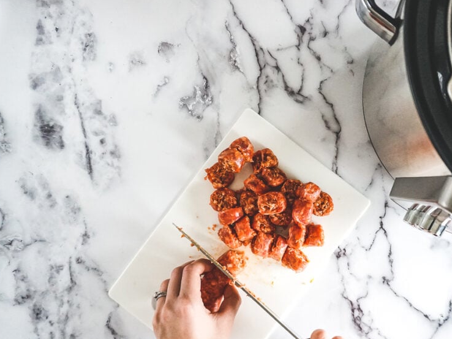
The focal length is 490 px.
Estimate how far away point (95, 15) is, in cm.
64.6
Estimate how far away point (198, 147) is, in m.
0.643
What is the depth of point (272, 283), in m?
0.635
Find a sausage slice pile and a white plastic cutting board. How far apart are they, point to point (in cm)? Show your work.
Sausage slice pile: pixel (266, 206), depth ~ 59.4 cm
White plastic cutting board: pixel (257, 269), depth ~ 63.6 cm
Gap across the image ~ 8.4 cm
Depth gap = 63.6 - 59.4 = 4.2 cm
Straight-line distance = sqrt(gap across the image**2 + depth gap**2) = sqrt(8.4**2 + 4.2**2) = 9.4 cm
